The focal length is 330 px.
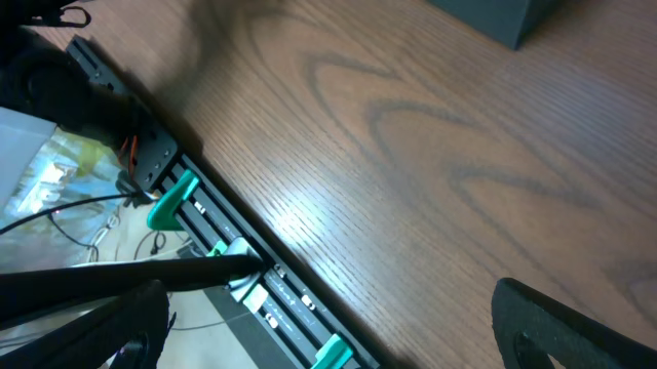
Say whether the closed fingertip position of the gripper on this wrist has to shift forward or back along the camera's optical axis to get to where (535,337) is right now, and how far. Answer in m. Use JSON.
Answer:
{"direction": "back", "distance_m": 0.018}

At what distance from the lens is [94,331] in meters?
0.07

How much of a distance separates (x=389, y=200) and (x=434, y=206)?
40 mm

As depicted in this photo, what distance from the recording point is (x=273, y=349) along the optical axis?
32.2cm

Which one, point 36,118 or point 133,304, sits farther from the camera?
point 36,118

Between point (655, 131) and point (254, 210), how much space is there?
0.35 m

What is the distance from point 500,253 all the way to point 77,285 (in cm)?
29.1

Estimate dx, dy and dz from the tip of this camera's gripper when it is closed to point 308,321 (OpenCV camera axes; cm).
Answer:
(-1.5, 9.0, 20.5)

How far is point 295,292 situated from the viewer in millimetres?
310

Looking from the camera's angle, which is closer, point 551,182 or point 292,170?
point 551,182

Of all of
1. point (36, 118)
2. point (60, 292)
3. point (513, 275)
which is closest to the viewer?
point (60, 292)

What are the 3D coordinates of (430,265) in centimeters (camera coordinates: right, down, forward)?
(9.1, 7.2, 28.7)

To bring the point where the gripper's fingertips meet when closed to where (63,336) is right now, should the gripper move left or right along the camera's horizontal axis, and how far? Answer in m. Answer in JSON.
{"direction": "left", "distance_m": 0.049}

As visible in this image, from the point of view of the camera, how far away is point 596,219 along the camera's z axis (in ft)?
0.82

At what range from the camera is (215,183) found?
1.247 feet

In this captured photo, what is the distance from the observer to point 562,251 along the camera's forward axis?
255 millimetres

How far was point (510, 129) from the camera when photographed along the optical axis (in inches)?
11.09

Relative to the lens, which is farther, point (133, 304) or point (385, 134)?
point (385, 134)

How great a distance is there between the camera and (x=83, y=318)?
0.07 metres

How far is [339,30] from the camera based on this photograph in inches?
13.98

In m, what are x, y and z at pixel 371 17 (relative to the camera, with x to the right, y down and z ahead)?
(0.047, -0.172, 0.344)

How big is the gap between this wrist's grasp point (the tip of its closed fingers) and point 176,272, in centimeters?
18.6

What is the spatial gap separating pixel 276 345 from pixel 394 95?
0.880 ft

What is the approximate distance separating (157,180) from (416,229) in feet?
0.96

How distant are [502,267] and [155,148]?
15.01 inches

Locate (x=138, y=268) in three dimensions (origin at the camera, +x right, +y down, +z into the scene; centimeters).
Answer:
(-12.2, 5.6, 21.6)

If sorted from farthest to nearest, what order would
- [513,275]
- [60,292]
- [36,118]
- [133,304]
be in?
[36,118] > [513,275] > [60,292] > [133,304]
